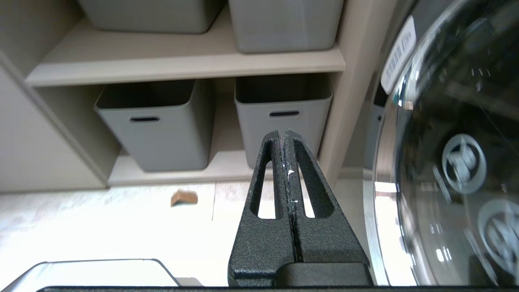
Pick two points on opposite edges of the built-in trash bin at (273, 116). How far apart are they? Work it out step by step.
Real size: about 24.3 cm
Edge pixels: (239, 123), (329, 106)
Apparent size = sqrt((329 - 239)^2 + (123 - 106)^2) = 92 px
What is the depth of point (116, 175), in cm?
89.7
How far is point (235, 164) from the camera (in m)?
0.909
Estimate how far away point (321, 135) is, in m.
0.812
